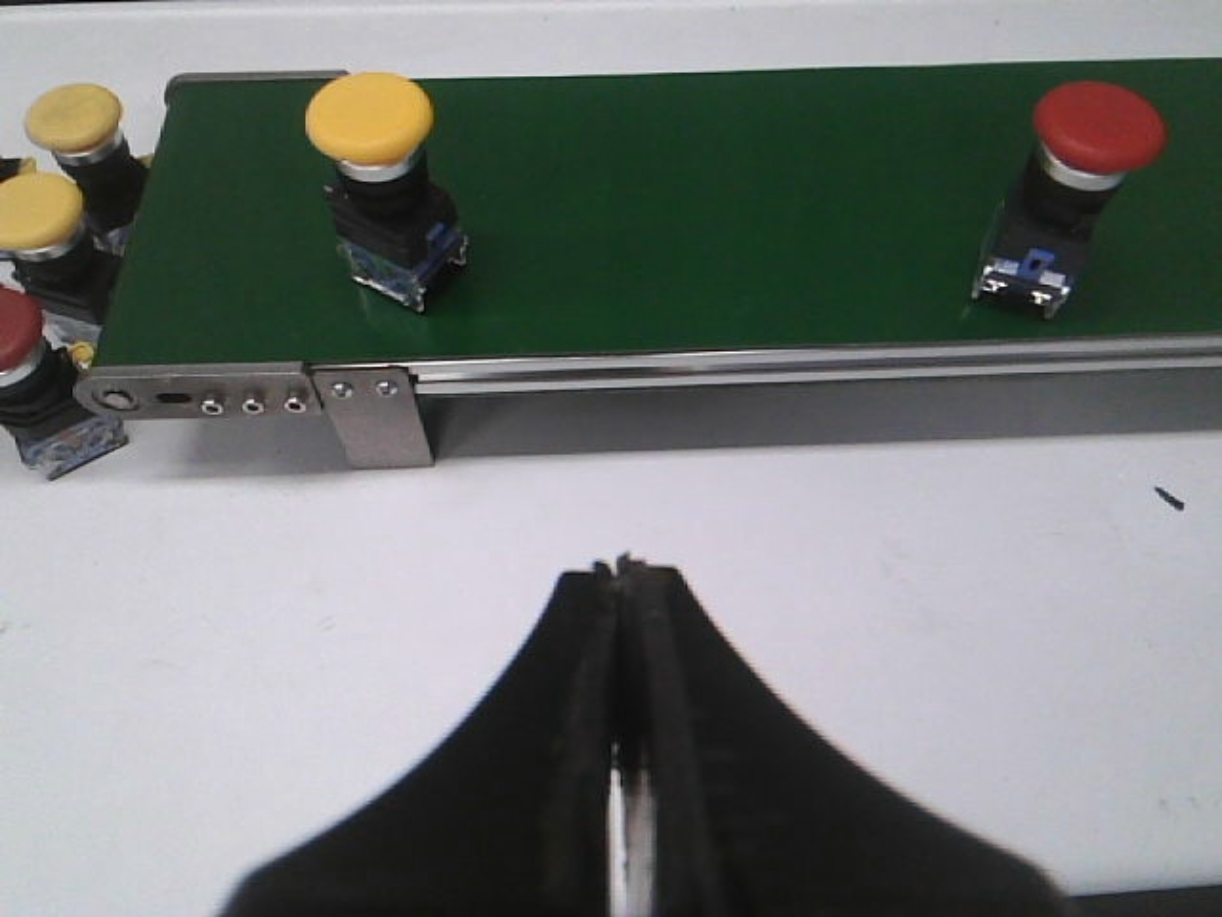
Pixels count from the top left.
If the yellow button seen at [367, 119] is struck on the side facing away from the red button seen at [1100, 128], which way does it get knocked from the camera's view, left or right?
right
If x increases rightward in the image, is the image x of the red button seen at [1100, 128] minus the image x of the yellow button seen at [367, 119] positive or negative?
positive
